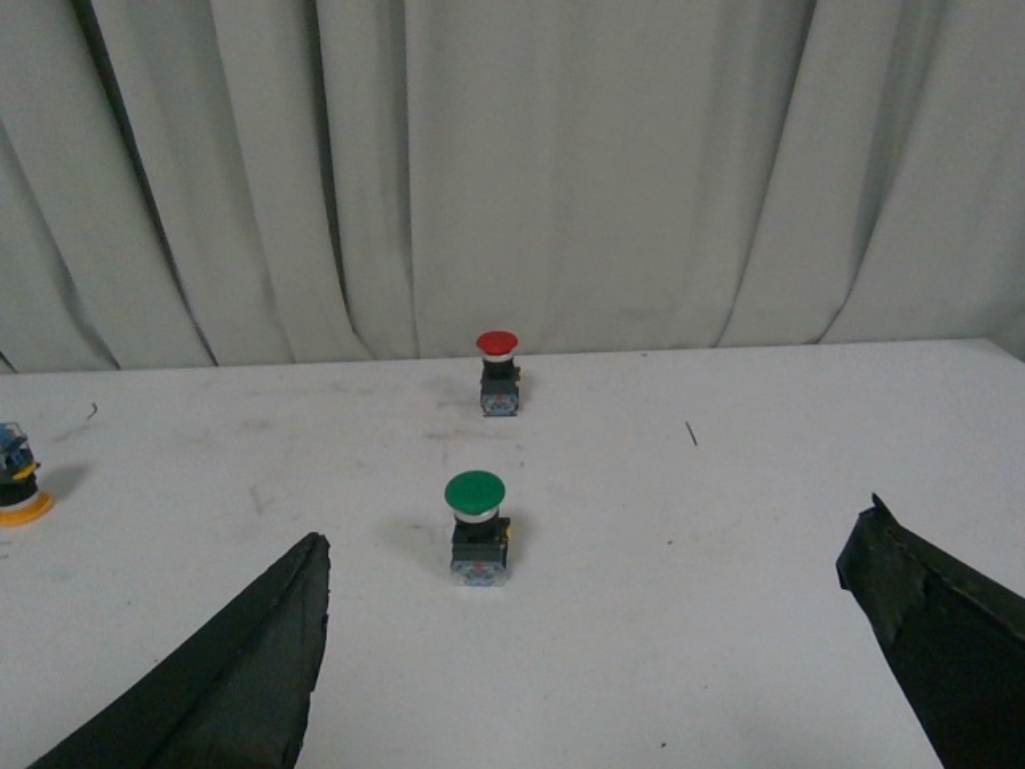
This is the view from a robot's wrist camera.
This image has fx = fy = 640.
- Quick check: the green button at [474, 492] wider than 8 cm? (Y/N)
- N.
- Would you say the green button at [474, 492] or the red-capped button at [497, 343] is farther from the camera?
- The red-capped button.
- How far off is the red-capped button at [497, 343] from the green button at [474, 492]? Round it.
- Approx. 21 cm.
